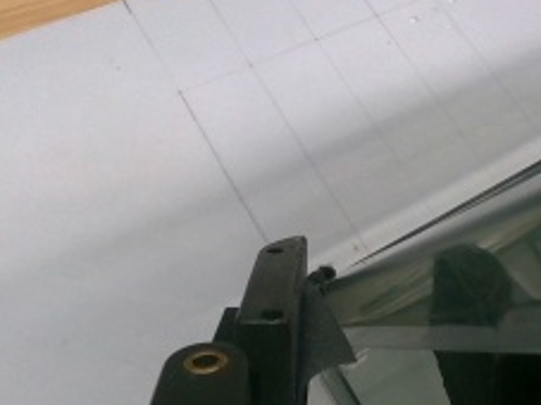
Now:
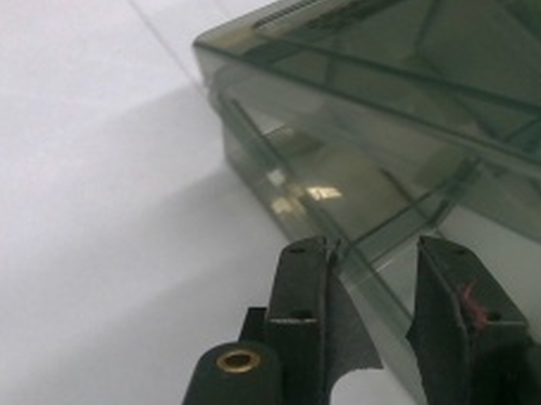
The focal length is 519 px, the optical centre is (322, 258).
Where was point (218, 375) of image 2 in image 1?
on the gripper
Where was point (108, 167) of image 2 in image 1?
hidden
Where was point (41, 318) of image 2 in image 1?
out of view
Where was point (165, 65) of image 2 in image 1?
hidden
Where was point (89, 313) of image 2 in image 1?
out of view
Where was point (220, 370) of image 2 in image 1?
on the gripper
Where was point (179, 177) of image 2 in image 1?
out of view
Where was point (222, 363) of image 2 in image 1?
on the gripper
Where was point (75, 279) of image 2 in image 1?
out of view
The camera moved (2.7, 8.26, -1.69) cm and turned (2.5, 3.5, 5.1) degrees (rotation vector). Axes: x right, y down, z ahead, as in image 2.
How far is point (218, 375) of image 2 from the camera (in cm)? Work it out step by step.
In image 1: it moves with the camera, so can't triangulate
Depth by eye ≈ 6.9 cm
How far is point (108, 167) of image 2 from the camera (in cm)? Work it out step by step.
In image 1: hidden, so can't triangulate
Depth by eye ≈ 17.7 cm
